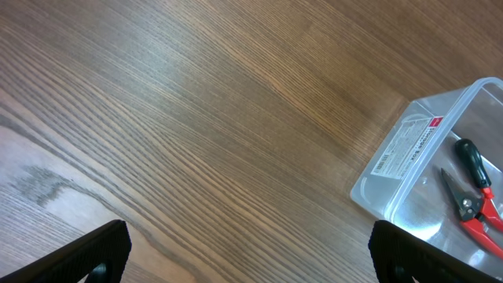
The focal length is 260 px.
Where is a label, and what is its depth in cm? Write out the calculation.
Location: (414, 134)
Edge pixels: (386, 177), (424, 118)
Size in pixels = √((424 − 386)² + (177 − 118)²) = 70 px
Real size ≈ 7.8 cm
Distance = focal length × real size / size in pixels = 260 × 7.8 / 70 = 29.0 cm
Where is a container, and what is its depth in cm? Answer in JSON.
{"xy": [398, 189], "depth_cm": 23.7}
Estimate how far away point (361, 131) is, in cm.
33.4
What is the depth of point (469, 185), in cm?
35.5
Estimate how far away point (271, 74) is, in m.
0.32
